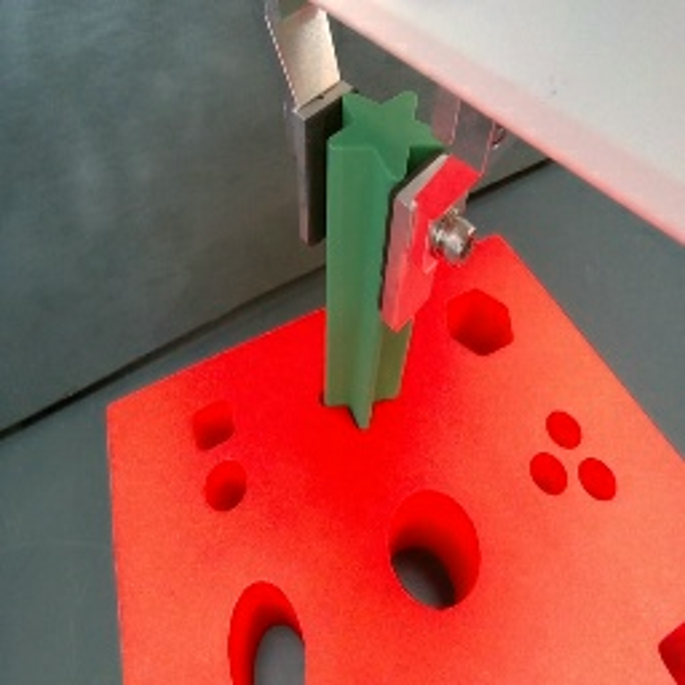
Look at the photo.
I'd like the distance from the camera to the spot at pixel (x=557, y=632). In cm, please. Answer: 14.8 centimetres
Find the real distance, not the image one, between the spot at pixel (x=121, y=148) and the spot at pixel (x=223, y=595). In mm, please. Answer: 212 millimetres
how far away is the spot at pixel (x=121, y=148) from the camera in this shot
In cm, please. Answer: 25.9 centimetres
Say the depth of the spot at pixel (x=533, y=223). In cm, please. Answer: 33.5 centimetres
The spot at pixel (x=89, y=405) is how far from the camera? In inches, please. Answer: 10.4 inches
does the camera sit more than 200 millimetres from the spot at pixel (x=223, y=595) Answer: No
